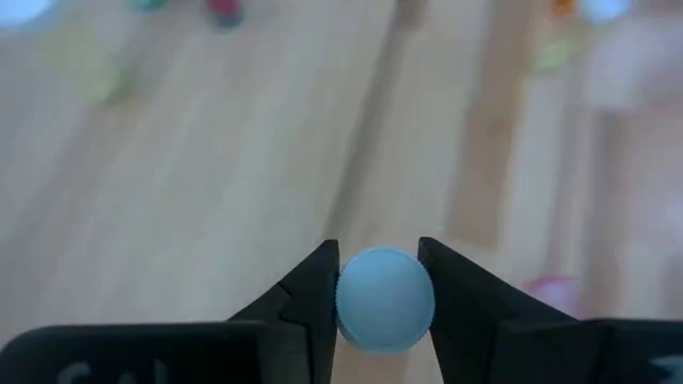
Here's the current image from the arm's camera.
(1) How much distance separates the camera from point x=323, y=74?
[a] 0.325 m
[b] 0.202 m
[c] 0.126 m
[d] 0.521 m
Solution: [b]
(2) Where along the depth axis is point x=311, y=102, counting from the camera?
[a] 0.197 m
[b] 0.282 m
Solution: [a]
(3) quick q: point x=101, y=121 under 0.1 m from the cam?
[a] No
[b] Yes
Solution: [a]
(4) Estimate depth: point x=550, y=194.
[a] 0.243 m
[b] 0.379 m
Solution: [a]
(5) What's the z-distance of point x=175, y=133 from the camera?
[a] 0.185 m
[b] 0.363 m
Solution: [a]
(6) Please give distance of point x=550, y=194 from point x=269, y=222.
[a] 0.095 m
[b] 0.196 m
Solution: [b]
(7) Please report the distance between the lens and point x=269, y=222.
[a] 0.346 m
[b] 0.676 m
[c] 0.177 m
Solution: [c]
(8) the depth at point x=461, y=104?
[a] 0.256 m
[b] 0.448 m
Solution: [a]
